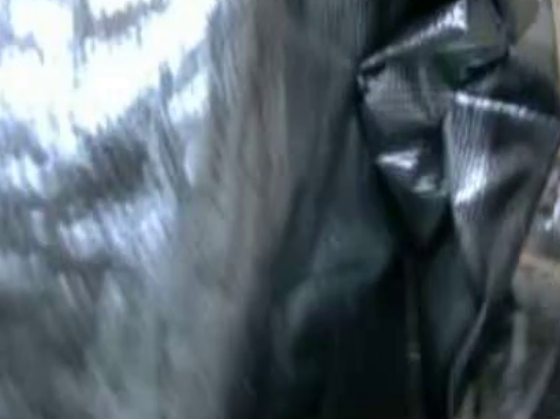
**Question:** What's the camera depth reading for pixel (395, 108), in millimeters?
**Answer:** 111 mm

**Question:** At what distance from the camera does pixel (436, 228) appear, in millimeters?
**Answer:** 111 mm

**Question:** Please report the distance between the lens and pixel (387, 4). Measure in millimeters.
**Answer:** 110 mm

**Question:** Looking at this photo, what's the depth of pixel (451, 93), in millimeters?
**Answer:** 109 mm

